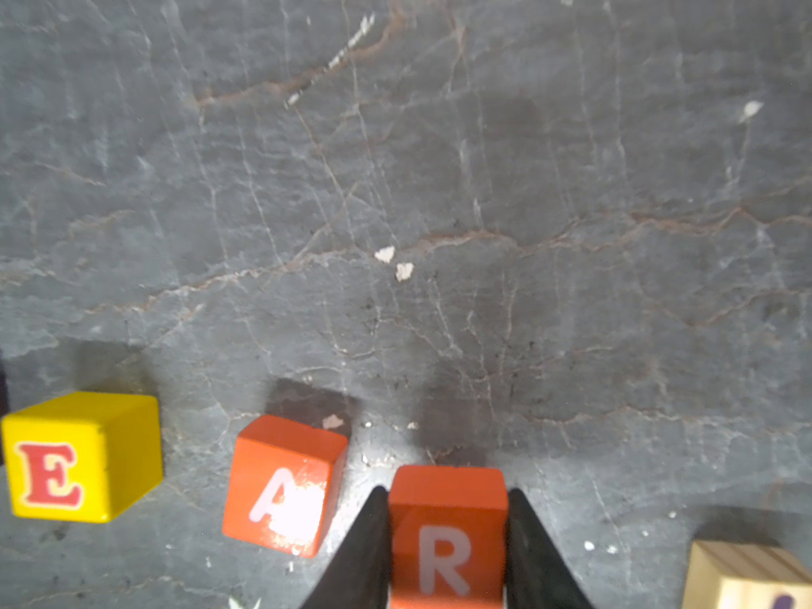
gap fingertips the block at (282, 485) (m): 0.05
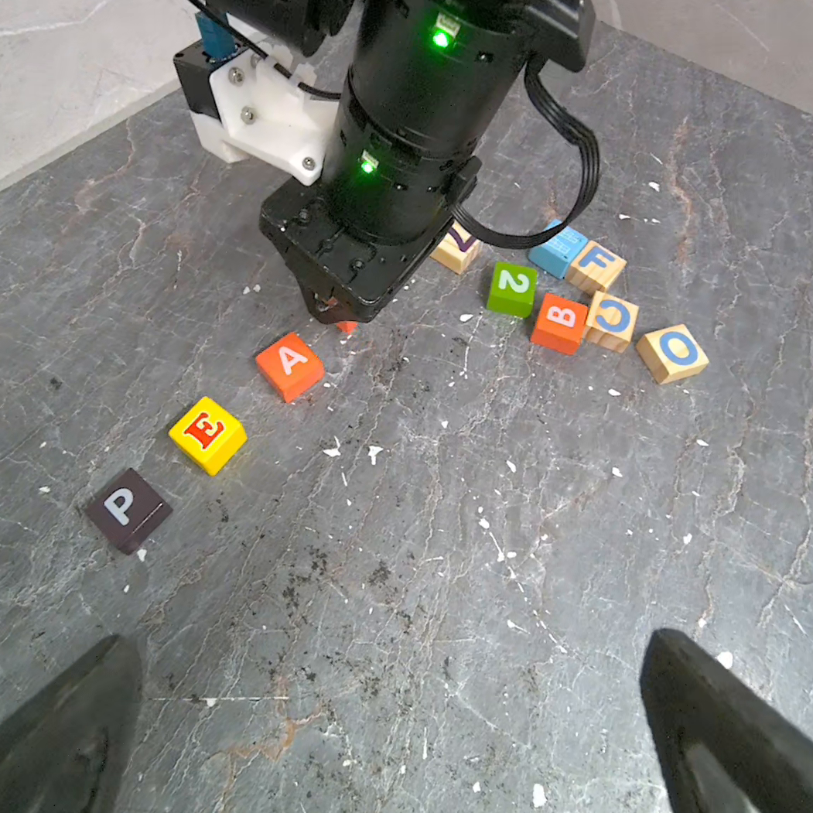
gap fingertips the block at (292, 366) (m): 0.23
